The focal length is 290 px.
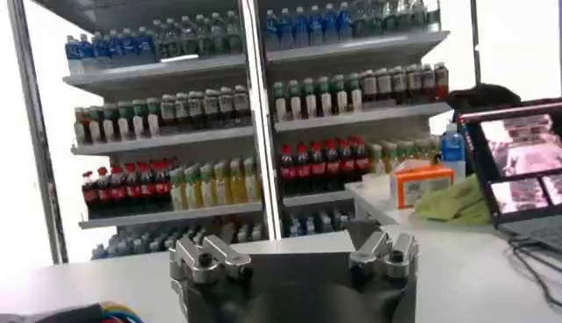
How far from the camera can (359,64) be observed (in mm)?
1573

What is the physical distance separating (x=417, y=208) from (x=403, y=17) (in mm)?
1116

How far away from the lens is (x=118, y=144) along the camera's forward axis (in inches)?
53.92

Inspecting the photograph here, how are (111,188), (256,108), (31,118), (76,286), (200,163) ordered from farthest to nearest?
(31,118) > (200,163) > (111,188) > (256,108) > (76,286)

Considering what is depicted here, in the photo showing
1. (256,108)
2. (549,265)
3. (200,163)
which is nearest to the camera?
(549,265)

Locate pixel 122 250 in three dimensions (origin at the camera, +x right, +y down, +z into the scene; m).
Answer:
(-0.773, 0.398, 1.377)

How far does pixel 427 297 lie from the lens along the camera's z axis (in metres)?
0.36

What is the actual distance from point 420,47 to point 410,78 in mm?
216

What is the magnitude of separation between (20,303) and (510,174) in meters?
0.90

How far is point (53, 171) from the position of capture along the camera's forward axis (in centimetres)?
129.1

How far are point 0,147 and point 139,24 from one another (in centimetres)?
141.3

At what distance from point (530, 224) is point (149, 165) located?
1.47 meters

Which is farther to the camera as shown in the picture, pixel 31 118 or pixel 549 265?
pixel 31 118

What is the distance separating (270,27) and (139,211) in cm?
107.6

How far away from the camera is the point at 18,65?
1.96 m

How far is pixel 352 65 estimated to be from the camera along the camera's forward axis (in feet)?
5.20

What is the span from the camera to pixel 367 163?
137.3 centimetres

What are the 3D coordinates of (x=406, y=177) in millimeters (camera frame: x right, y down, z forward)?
(319, 28, 761)

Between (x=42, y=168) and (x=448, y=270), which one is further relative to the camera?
(x=42, y=168)

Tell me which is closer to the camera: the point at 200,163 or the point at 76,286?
the point at 76,286

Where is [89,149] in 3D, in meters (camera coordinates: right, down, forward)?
(-0.939, -0.084, 1.386)

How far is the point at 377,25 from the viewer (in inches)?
55.36

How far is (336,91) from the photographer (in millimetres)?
1394
